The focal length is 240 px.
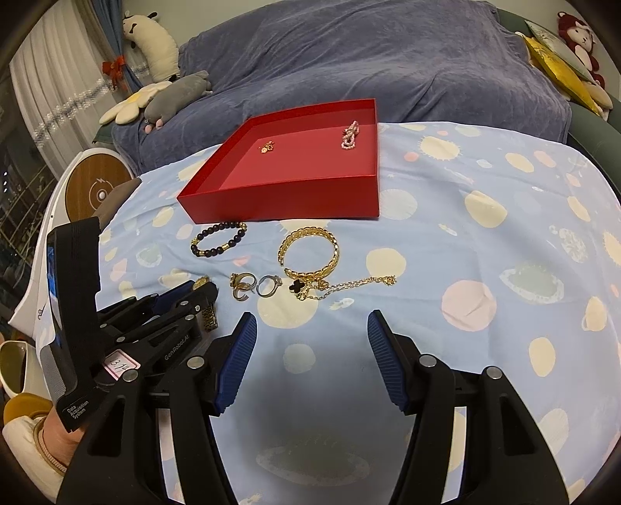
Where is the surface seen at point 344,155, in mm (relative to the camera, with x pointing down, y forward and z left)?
(-134, 312, -47)

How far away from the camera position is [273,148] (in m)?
0.381

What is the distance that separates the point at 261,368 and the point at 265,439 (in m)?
0.056

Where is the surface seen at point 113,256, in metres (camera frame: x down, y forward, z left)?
(0.008, 0.313, 0.344)

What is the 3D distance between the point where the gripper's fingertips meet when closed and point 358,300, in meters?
0.063

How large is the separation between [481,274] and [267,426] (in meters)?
0.205

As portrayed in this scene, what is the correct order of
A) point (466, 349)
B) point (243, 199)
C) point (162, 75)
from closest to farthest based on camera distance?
point (466, 349)
point (243, 199)
point (162, 75)

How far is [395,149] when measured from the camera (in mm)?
294

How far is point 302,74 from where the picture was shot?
0.783 m

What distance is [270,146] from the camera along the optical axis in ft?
1.262

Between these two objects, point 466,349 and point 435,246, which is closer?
point 466,349

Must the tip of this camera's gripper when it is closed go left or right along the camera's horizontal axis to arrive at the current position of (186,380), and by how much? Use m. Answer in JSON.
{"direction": "left", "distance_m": 0.043}

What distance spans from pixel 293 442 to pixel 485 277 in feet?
0.639

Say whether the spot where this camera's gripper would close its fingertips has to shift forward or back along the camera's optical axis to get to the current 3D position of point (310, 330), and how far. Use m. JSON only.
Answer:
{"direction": "forward", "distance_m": 0.045}

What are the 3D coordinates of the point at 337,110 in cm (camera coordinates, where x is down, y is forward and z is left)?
(-24.0, 35.3, -4.5)

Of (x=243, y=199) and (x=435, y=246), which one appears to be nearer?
(x=435, y=246)

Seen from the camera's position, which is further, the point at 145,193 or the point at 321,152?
the point at 145,193

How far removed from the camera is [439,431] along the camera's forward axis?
1.69 inches

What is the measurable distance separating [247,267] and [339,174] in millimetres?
158

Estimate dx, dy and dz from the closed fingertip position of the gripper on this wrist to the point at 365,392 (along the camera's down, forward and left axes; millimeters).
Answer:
(56, 7, -35)

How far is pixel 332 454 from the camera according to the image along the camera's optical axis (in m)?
0.113

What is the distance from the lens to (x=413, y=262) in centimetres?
19.0

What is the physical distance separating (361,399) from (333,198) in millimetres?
169

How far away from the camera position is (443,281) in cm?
17.2

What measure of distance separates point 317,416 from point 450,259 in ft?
0.534

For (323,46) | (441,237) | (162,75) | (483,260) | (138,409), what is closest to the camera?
(138,409)

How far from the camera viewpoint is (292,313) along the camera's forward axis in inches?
7.34
